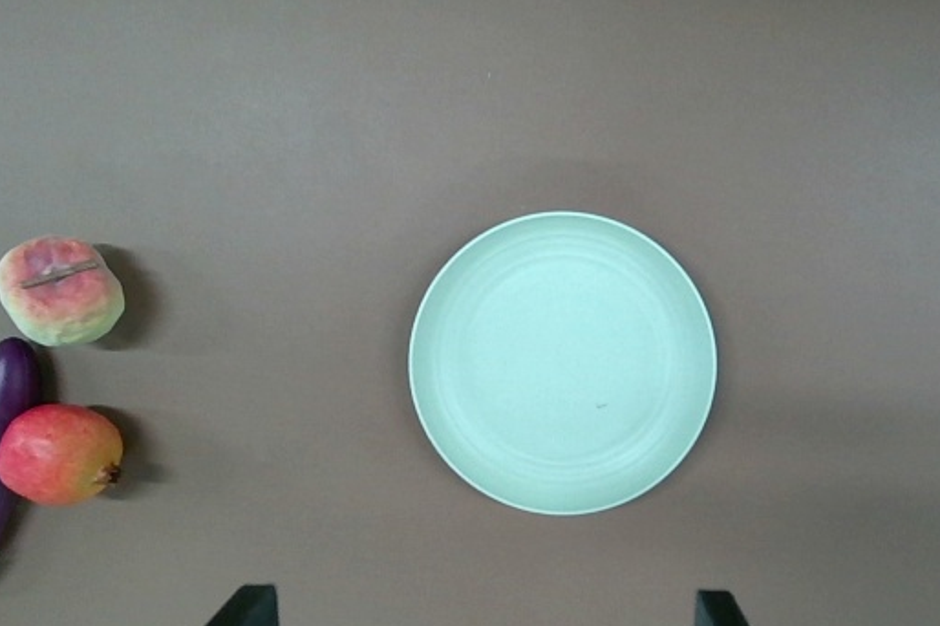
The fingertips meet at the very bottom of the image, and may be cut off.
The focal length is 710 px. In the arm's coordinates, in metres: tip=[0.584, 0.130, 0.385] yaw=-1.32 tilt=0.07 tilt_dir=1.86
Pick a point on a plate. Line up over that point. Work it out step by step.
Plate: pixel (562, 361)
Going straight down, the gripper lands at: (555, 365)
Error right in the picture ≈ 0.005 m
Error up in the picture ≈ 0.004 m
Picture right, in the arm's axes = (cos(yaw), sin(yaw)) = (cos(-1.32), sin(-1.32)) = (0.248, -0.969)
Picture up, in the arm's axes = (-sin(yaw), cos(yaw)) = (0.969, 0.248)
Move = error right × picture right + error up × picture up = 0.005 × (0.248, -0.969) + 0.004 × (0.969, 0.248) = (0.005, -0.004) m
Goal = tip + move = (0.584, 0.130) + (0.005, -0.004) = (0.589, 0.126) m
Length of the move = √(0.005² + (-0.004)²) = 0.006 m
Lined up already (within 0.02 m)? 0.006 < 0.02, so yes
